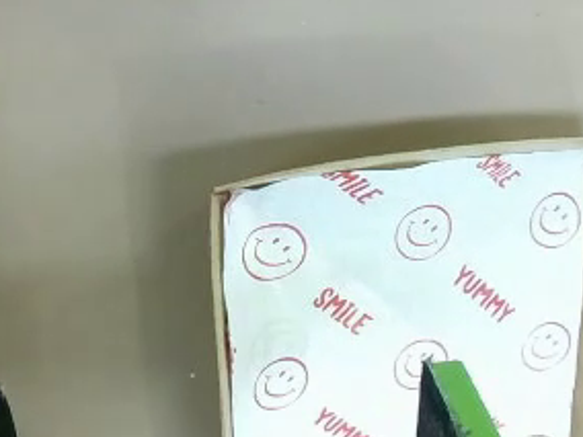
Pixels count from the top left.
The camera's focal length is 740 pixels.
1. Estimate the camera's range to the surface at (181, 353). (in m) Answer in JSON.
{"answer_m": 0.218}
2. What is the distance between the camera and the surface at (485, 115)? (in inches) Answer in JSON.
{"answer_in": 8.6}
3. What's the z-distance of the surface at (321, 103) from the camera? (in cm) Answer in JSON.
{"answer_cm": 20.6}
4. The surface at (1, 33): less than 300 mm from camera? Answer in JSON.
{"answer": true}
